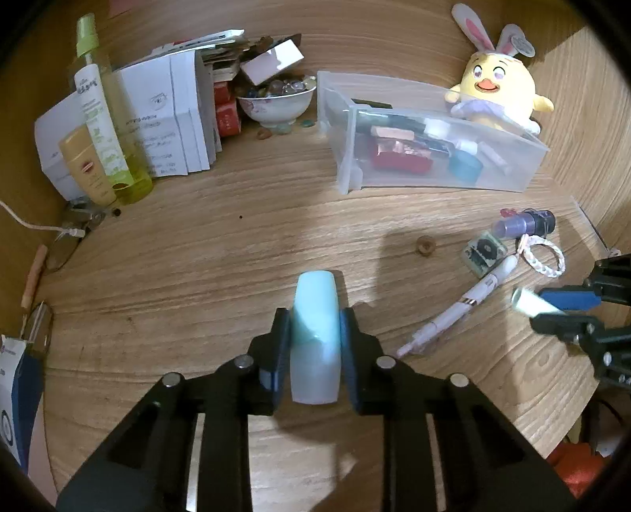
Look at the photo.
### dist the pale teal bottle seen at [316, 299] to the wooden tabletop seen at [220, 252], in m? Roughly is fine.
They're about 0.08 metres apart.

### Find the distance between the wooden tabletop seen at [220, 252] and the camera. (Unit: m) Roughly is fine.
I'd say 0.16 metres.

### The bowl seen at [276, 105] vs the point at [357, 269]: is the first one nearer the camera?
No

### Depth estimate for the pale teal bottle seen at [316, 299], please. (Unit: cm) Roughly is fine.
12 centimetres from the camera.

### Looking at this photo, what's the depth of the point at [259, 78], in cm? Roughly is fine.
That's 23 centimetres.

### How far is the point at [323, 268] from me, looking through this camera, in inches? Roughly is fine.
6 inches, roughly.

